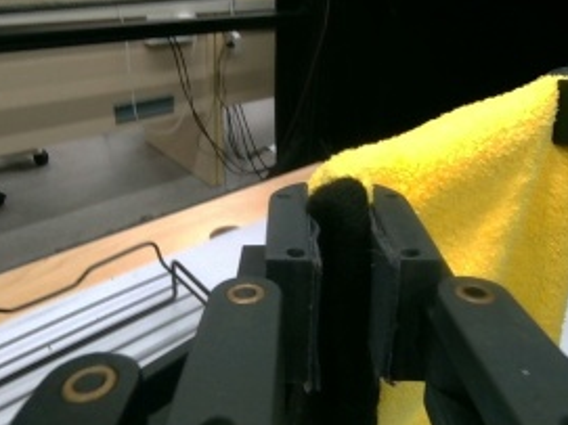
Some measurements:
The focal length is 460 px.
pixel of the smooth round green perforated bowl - No smooth round green perforated bowl in view.
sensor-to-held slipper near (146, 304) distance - Not in the image.
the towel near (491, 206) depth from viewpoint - 5.8 inches.
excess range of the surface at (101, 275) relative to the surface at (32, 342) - 3.7 inches.
